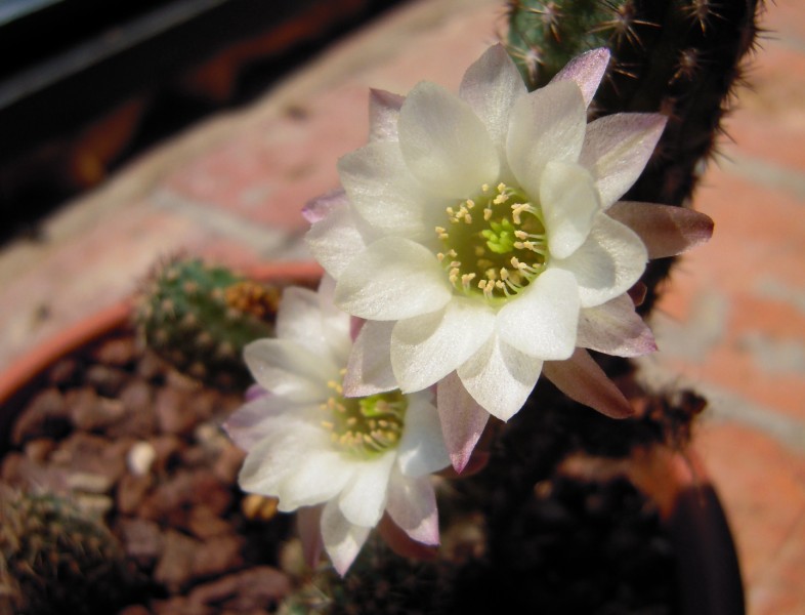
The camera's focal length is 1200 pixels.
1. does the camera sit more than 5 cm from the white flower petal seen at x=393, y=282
Yes.
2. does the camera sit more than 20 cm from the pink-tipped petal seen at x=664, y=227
No.
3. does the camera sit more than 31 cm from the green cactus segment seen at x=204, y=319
No.
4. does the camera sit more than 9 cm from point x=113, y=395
Yes.
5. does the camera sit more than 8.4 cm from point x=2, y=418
Yes.
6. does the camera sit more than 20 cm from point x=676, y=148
No.
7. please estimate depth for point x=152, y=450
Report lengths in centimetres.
Approx. 18.6 cm.
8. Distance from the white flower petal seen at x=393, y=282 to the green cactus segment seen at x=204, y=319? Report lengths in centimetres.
Approx. 5.5 cm.
